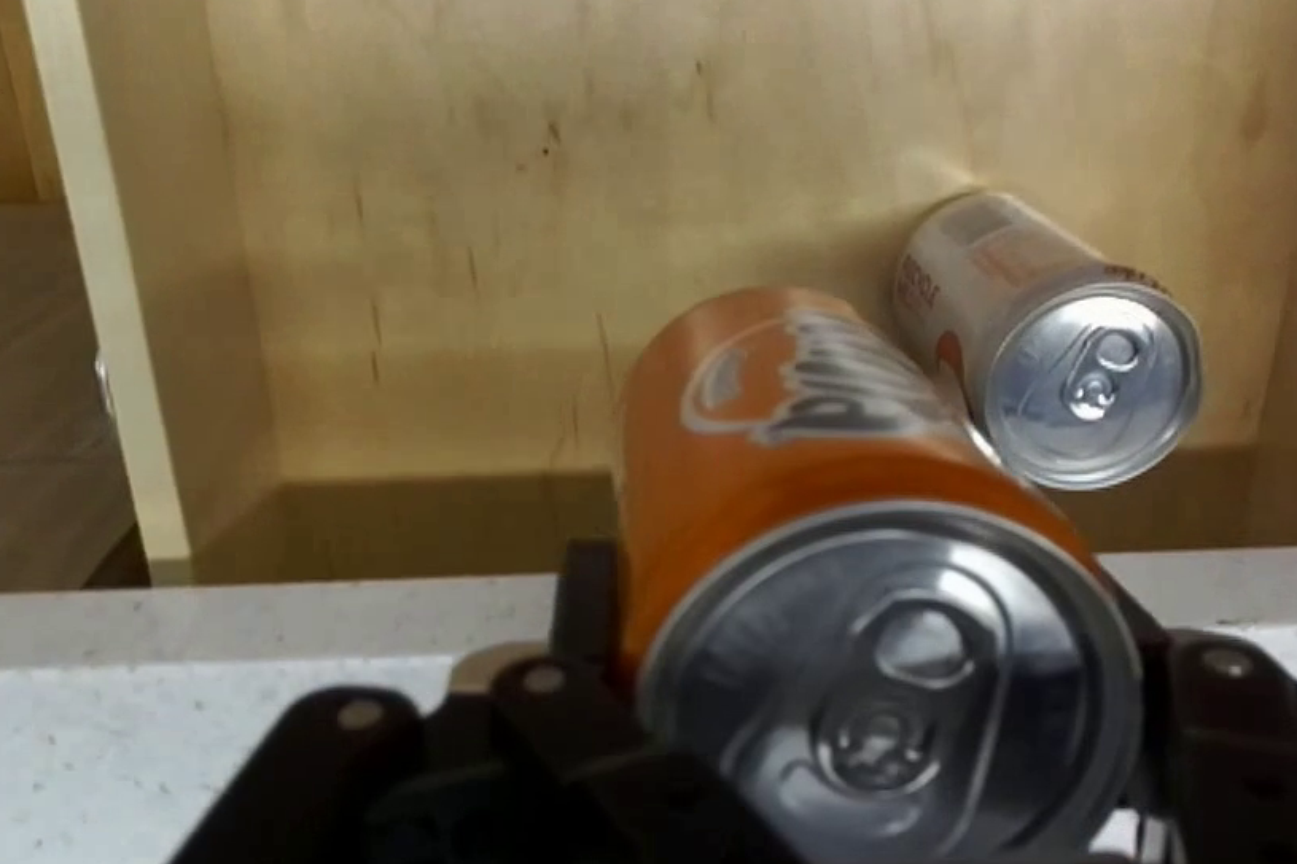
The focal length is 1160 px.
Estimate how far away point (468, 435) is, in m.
0.41
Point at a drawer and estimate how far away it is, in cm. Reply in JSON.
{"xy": [446, 140], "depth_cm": 36.7}
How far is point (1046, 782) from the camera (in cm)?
13.4
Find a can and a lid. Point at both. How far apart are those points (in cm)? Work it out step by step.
Can: pixel (1062, 334), depth ≈ 28.2 cm
Lid: pixel (1090, 398), depth ≈ 28.7 cm
Difference across the image ≈ 1.8 cm
Depth difference = 28.7 - 28.2 = 0.5 cm
Distance = √(difference across the image² + depth difference²) = √(1.8² + 0.5²) = 1.9 cm
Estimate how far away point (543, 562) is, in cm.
42.6
